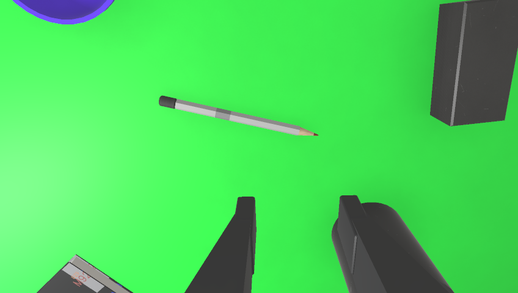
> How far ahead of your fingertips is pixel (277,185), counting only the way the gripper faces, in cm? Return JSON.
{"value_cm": 14}
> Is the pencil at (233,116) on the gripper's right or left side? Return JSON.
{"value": "left"}
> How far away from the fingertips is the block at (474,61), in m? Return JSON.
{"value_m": 0.17}
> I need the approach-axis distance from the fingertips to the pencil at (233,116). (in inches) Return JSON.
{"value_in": 5}
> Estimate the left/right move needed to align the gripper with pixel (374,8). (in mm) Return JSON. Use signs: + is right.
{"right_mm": 64}
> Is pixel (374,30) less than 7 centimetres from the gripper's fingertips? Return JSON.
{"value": false}
